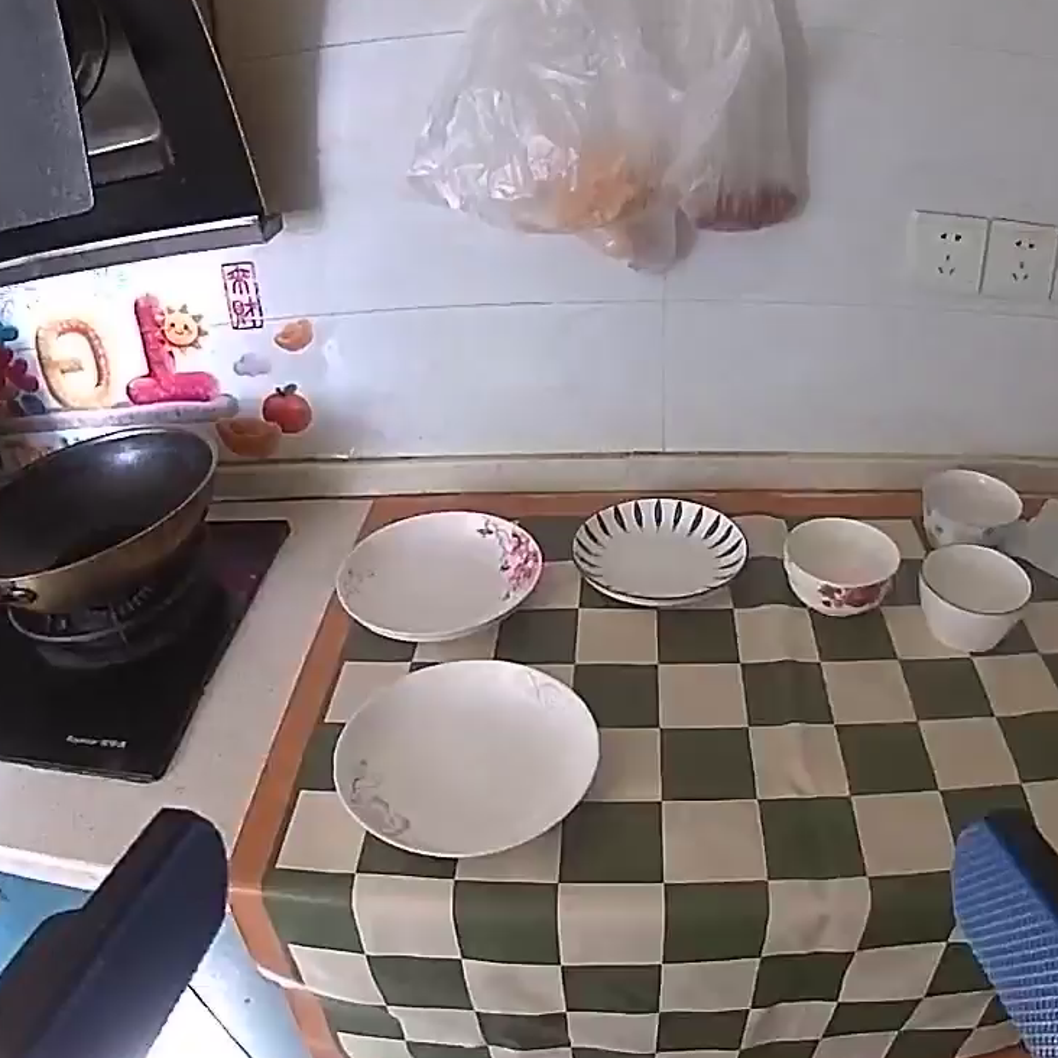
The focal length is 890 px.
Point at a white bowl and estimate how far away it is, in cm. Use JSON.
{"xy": [840, 561], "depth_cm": 85.7}
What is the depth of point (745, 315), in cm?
91.6
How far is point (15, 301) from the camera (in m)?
0.891
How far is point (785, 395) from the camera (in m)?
0.970
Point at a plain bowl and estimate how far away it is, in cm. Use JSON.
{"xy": [969, 503], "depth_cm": 89.9}
